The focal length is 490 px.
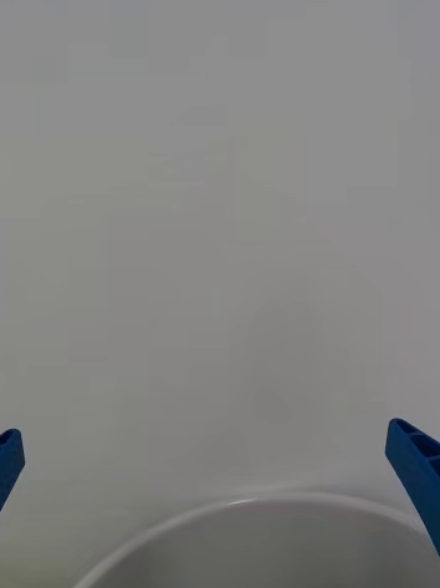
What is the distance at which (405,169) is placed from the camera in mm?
235

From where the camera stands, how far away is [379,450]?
254 mm

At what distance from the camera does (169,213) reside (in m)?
0.245

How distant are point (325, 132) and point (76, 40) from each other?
5.14 inches

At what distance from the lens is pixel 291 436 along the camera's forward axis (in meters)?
0.254

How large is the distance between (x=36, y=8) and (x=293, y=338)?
209mm

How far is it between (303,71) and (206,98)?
48 millimetres

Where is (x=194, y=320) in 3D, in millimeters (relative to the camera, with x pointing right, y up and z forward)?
(-13, -13, 250)

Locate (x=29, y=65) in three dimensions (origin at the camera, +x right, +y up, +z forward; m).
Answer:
(-0.096, 0.115, 0.241)

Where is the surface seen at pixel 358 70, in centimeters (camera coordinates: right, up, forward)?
(6.5, 10.6, 23.1)

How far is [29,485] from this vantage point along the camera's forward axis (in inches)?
10.66

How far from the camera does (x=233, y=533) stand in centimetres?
23.5

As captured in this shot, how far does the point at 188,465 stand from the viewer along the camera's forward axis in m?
0.260

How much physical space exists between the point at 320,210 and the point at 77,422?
0.556 feet

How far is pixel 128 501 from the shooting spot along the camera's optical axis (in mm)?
268

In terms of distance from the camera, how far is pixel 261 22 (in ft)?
0.760

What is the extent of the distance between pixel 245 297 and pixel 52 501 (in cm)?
16.0

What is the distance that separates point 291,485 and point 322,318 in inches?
3.66
